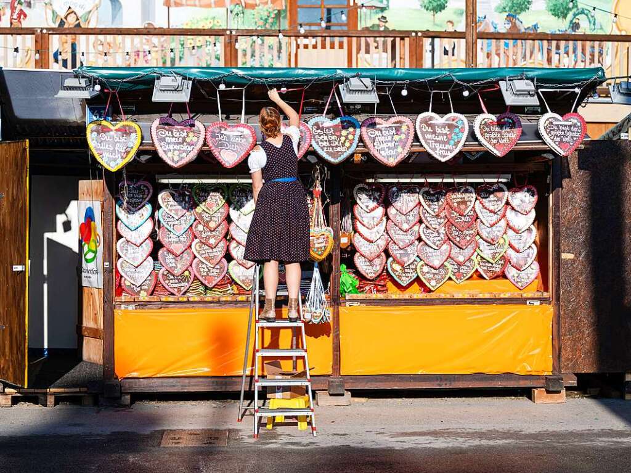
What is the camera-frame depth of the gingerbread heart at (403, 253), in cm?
875.0
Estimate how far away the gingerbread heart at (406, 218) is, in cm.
878.9
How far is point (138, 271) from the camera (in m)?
8.469
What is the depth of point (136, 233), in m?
8.477
